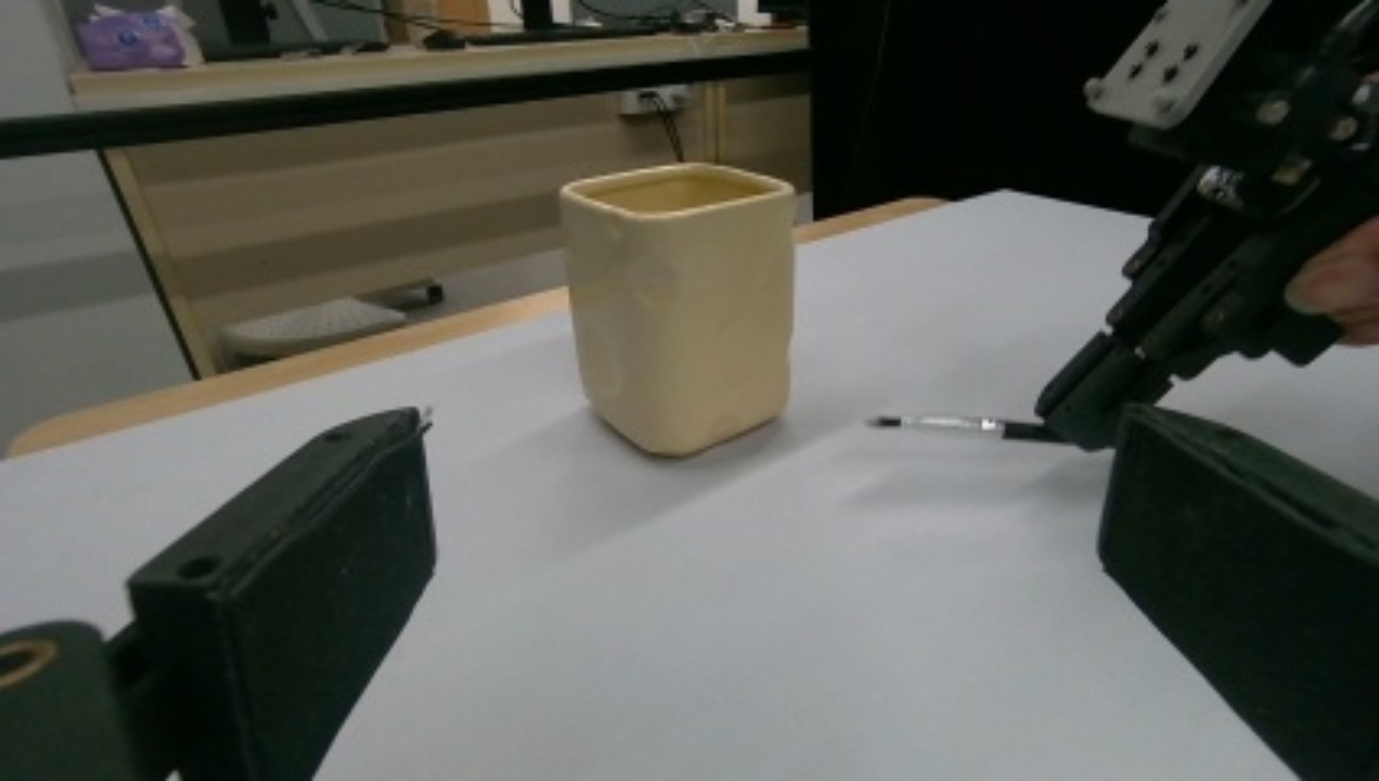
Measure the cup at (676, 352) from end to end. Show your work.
Physical size ≈ 13.7 cm
Endpoints: (676, 167), (676, 453)
Size in the image = 453 - 167 = 286 px
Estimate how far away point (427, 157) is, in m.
1.375
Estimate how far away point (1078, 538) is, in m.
0.257
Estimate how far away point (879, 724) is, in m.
0.194
